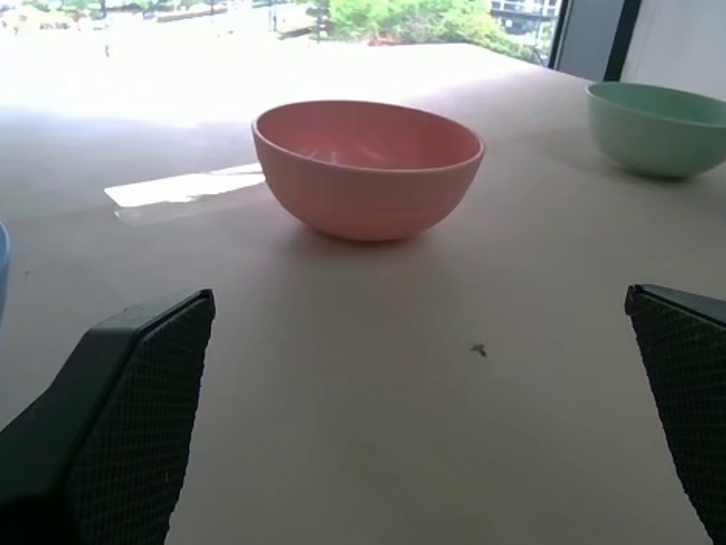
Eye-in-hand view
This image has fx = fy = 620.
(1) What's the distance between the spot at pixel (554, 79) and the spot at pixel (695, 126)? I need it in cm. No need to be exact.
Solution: 37
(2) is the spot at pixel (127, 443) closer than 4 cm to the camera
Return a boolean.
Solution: False
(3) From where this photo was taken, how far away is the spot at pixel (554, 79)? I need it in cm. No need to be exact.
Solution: 78
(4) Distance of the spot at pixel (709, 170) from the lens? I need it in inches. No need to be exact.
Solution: 19
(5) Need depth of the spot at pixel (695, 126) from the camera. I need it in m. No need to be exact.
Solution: 0.43
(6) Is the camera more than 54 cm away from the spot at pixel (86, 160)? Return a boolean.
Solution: False
